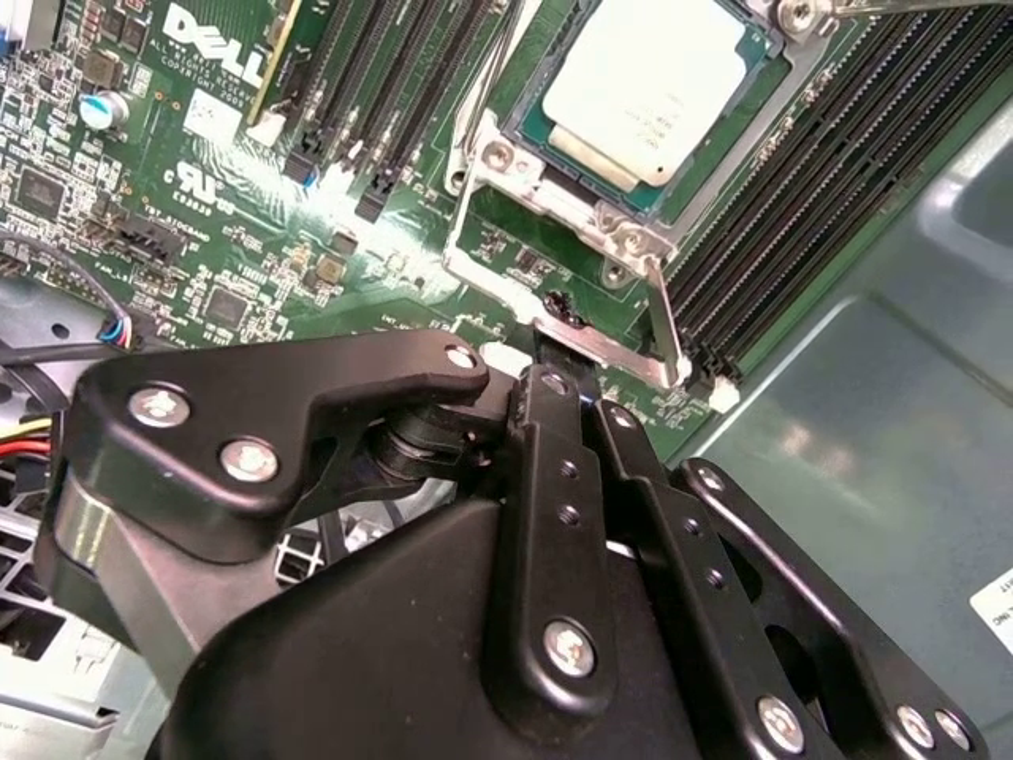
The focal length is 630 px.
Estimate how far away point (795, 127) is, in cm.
17.5
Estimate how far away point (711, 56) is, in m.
0.159
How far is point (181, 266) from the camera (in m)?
0.192
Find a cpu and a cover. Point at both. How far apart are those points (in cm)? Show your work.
Cpu: at (641, 81), depth ≈ 16.1 cm
Cover: at (548, 325), depth ≈ 15.3 cm
Gap across the image ≈ 6.9 cm
Depth gap = 16.1 - 15.3 = 0.8 cm
Total distance = √(gap across the image² + depth gap²) = √(6.9² + 0.8²) = 6.9 cm
